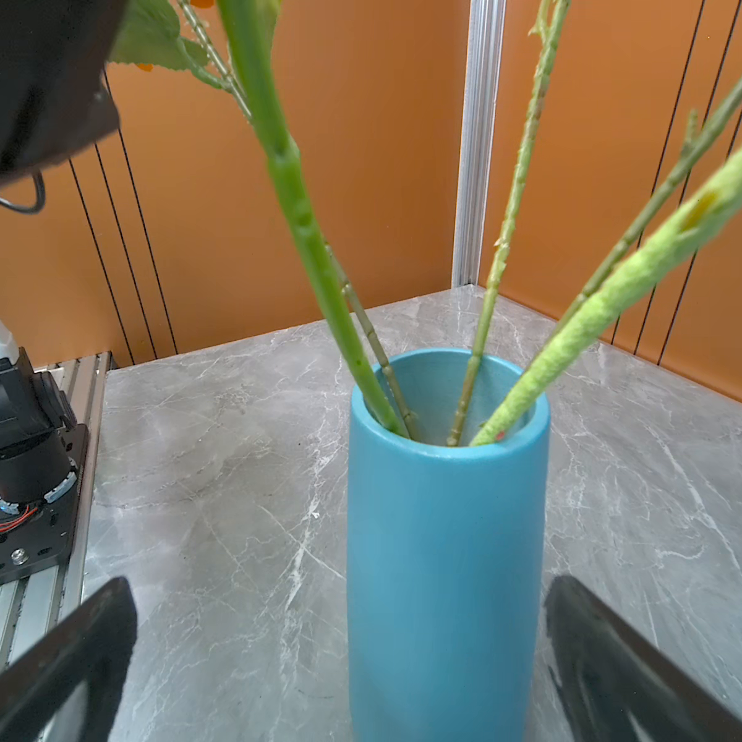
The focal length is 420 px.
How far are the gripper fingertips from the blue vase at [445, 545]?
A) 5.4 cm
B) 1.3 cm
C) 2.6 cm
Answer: A
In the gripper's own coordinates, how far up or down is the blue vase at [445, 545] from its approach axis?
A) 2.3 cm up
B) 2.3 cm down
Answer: B
